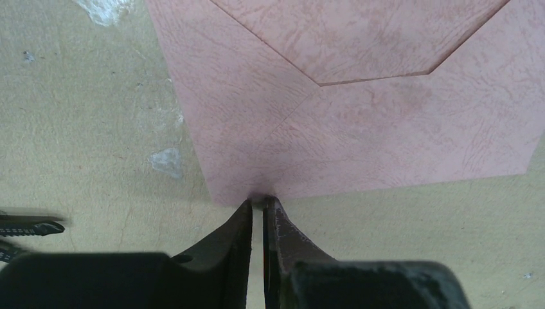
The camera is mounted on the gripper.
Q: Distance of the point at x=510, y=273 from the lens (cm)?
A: ~19.5 centimetres
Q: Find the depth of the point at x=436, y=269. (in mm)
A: ~34 millimetres
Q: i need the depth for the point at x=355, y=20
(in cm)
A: ~10.3 centimetres
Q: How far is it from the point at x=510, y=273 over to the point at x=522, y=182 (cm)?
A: ~9.0 centimetres
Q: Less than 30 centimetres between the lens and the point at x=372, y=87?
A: yes
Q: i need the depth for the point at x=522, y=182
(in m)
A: ~0.148 metres
